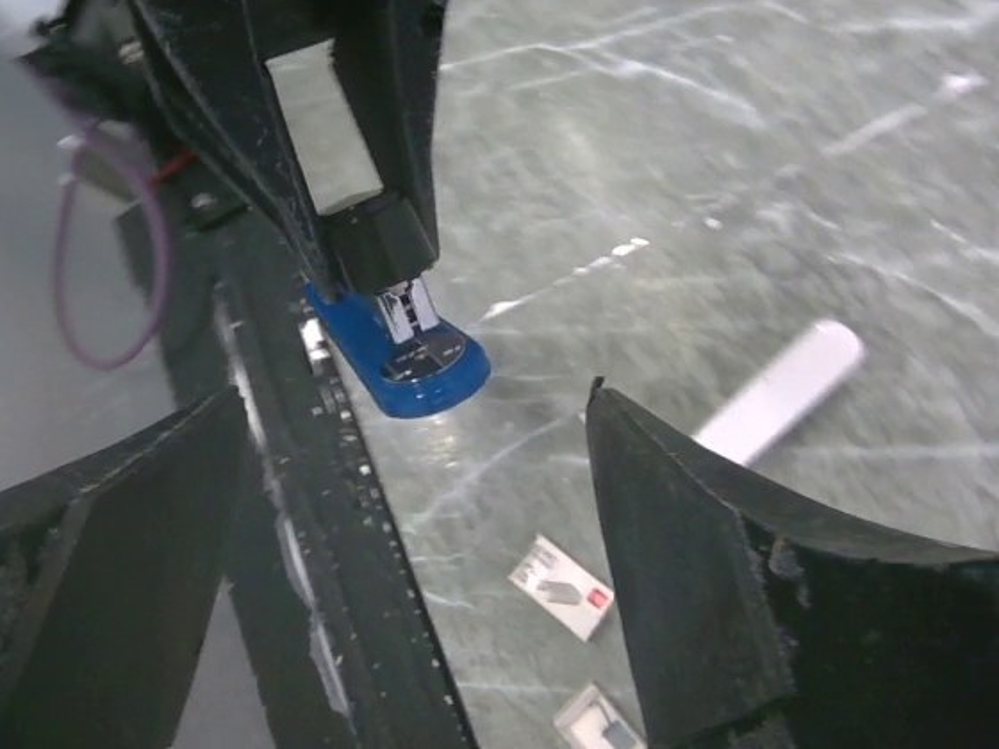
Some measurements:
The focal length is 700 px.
Question: Tool tip moves 0.27 metres along its heading. Still short of the white bar at (x=803, y=375) afterwards?
A. No B. Yes
Answer: A

Question: lateral delta fingertips to the white bar at (x=803, y=375)
A. right 0.187 metres B. left 0.187 metres
Answer: A

